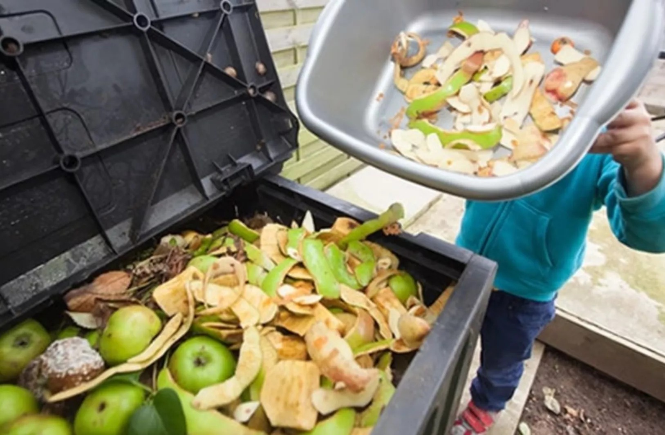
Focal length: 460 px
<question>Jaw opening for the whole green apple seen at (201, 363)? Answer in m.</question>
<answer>0.068 meters</answer>
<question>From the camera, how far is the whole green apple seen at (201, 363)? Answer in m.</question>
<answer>0.479 meters</answer>
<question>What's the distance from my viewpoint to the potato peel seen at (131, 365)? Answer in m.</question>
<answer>0.465 meters</answer>
